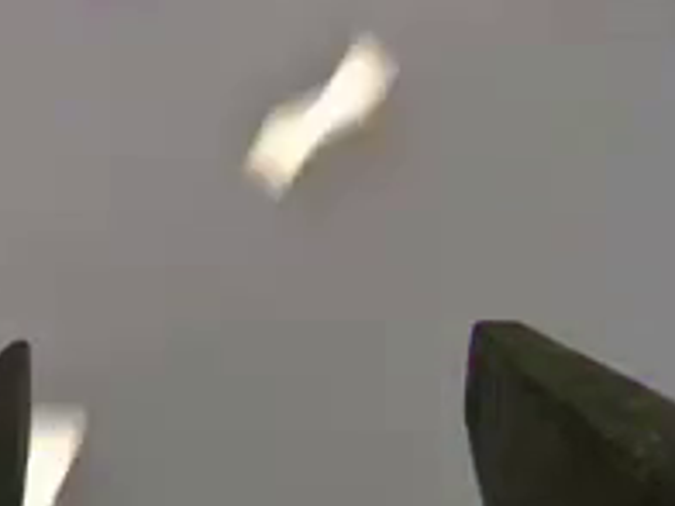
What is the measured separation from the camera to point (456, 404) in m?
0.198

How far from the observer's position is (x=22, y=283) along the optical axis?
183mm

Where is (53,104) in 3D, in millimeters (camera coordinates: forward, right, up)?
(186, -49, 25)

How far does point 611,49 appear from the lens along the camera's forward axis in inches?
8.21

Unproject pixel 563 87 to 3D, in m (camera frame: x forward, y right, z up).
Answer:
(0.206, 0.038, 0.029)

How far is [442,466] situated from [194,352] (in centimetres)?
4.6

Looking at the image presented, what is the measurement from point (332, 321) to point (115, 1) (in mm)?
67

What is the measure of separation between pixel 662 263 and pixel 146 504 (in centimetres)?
9.8

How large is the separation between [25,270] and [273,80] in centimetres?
5.4

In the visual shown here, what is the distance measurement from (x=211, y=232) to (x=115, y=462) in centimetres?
4.2

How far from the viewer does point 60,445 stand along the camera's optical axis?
7.06 inches

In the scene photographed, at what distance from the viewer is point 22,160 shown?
0.185 metres

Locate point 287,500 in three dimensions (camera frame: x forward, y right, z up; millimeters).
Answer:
(191, -9, -41)

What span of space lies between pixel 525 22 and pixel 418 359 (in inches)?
2.47

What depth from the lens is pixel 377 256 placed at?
19.7cm

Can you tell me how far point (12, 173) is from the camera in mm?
184

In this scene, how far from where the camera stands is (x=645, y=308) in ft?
0.677

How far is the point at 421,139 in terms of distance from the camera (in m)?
0.200
